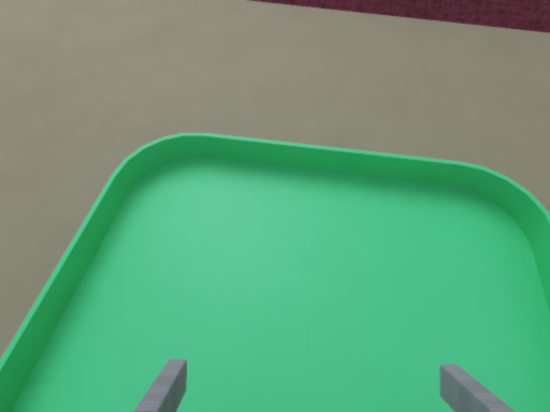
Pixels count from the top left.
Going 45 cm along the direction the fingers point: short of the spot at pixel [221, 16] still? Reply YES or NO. NO.
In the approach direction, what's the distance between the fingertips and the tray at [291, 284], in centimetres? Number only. 6.6
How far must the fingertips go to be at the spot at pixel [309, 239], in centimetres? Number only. 9.9
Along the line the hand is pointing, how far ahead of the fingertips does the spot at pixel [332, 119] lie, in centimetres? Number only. 15.5
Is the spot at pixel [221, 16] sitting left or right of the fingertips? left
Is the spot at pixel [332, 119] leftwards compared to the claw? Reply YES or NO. NO.
